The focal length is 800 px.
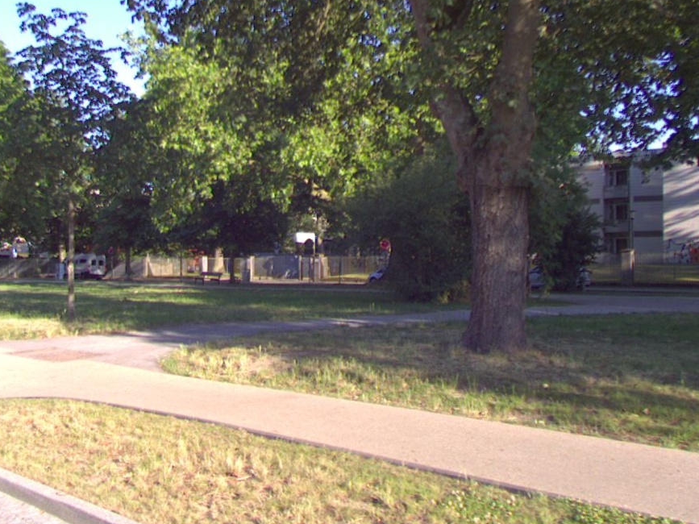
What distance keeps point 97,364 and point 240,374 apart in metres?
2.34

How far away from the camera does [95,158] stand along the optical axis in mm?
15034

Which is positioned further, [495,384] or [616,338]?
[616,338]

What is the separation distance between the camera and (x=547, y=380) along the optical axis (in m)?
7.99

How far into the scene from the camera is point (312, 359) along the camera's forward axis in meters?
9.60

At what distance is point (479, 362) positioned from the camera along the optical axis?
346 inches

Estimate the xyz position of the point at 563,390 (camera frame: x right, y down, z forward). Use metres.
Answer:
(1.90, 1.12, 7.61)

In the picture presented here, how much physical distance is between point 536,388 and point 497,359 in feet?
3.70

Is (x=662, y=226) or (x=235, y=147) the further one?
(x=662, y=226)

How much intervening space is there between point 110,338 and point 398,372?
23.3ft

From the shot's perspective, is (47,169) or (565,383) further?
(47,169)

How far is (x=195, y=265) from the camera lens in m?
70.7

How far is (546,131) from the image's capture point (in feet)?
31.6

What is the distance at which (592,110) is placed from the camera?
912 centimetres

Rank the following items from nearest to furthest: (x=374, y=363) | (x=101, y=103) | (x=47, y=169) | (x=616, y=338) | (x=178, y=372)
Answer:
(x=374, y=363) < (x=178, y=372) < (x=616, y=338) < (x=47, y=169) < (x=101, y=103)

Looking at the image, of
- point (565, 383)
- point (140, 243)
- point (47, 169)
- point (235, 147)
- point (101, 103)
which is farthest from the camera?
point (140, 243)

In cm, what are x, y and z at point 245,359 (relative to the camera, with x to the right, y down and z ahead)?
(-131, 120, 1004)

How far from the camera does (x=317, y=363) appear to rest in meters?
9.25

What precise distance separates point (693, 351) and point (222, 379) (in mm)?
5633

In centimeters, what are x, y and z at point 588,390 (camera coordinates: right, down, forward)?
(212, 113, 765)

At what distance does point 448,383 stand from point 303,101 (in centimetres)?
645

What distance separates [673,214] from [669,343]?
190 ft

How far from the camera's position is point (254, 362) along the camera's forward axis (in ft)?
32.6
